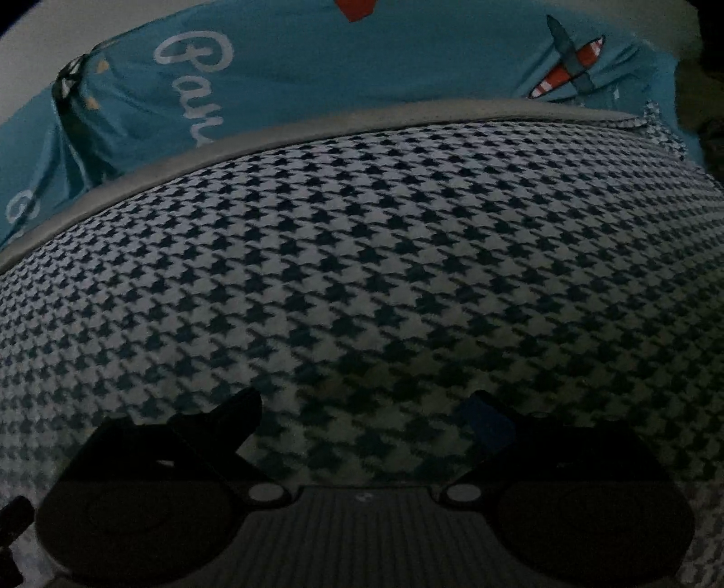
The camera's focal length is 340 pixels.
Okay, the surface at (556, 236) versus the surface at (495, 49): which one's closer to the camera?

the surface at (556, 236)

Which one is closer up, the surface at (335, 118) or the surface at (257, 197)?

the surface at (257, 197)

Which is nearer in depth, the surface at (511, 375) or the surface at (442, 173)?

the surface at (511, 375)

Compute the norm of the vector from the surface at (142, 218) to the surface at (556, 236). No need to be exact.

34 cm

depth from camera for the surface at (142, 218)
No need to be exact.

24 cm

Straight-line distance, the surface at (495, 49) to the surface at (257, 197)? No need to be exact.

30 cm

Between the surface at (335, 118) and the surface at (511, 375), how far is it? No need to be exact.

27 cm

